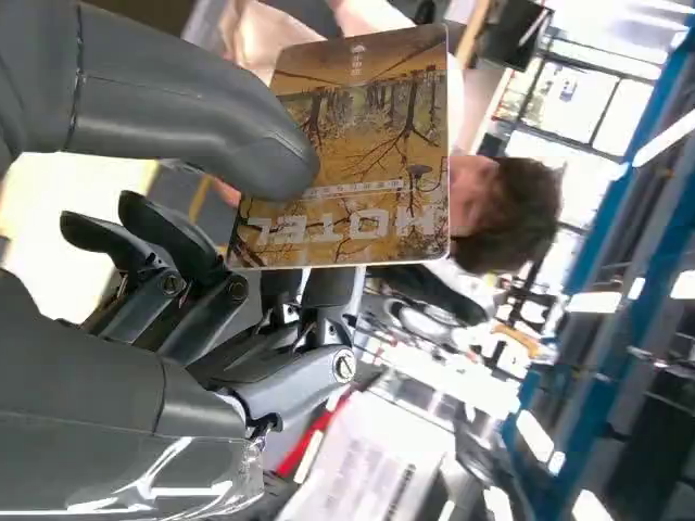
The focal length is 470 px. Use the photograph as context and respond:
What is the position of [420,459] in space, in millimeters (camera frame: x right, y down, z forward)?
(946, 2609, 6200)

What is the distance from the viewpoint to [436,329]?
1.969m

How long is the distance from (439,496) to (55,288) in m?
6.474

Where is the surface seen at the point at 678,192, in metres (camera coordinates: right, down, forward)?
(2.552, -0.526, 3.826)

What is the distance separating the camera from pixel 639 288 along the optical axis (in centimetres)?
378.6

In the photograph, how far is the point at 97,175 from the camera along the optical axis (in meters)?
0.554

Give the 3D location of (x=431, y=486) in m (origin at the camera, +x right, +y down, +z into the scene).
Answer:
(1.075, 2.929, 6.123)

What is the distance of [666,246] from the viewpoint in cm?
380.2

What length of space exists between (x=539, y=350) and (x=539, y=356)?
28 millimetres

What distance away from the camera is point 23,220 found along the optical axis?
47.7cm

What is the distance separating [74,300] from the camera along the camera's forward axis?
0.590 m

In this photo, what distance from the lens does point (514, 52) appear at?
113.65 inches

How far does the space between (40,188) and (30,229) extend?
4.7cm

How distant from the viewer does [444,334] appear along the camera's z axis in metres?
1.956

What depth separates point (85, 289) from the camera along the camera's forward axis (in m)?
0.604
